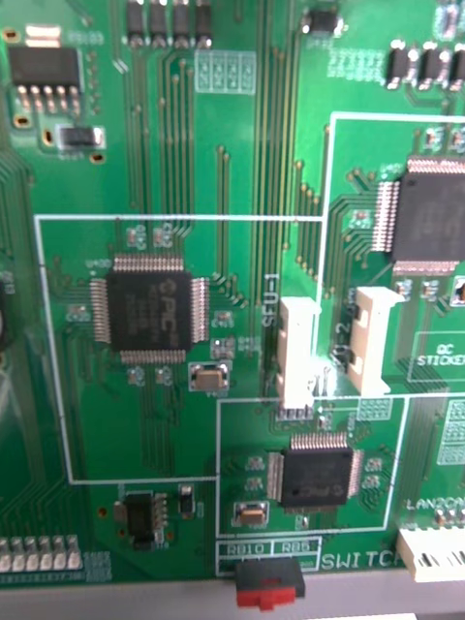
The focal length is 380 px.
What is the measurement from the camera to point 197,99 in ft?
0.126

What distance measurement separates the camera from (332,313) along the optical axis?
46 mm

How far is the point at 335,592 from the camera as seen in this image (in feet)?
0.203

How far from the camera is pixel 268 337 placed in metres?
0.047

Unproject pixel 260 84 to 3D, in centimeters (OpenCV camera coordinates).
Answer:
(0.3, -2.3, 3.8)

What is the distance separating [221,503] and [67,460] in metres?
0.022

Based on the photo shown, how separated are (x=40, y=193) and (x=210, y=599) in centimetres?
6.5

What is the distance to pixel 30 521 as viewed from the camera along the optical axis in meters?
0.054

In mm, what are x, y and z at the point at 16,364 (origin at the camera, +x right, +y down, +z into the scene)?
(-25, 6, 46)

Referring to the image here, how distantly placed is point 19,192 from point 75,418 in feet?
0.092

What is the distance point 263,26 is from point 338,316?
32 millimetres

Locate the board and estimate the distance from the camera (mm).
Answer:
(174, 175), 41 mm

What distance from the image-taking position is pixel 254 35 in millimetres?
37

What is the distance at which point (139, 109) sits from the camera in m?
0.038

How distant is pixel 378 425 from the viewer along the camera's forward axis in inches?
2.05
